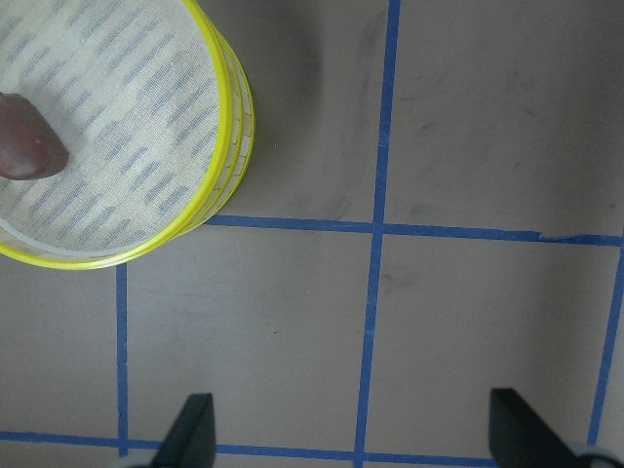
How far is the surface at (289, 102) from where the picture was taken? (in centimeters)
40.9 centimeters
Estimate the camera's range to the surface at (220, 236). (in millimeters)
429 millimeters
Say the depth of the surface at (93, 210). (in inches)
13.3 inches
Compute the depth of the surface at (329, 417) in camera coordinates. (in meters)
0.458 meters
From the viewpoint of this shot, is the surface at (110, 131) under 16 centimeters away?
no
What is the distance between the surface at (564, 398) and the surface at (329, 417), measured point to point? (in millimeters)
238 millimeters
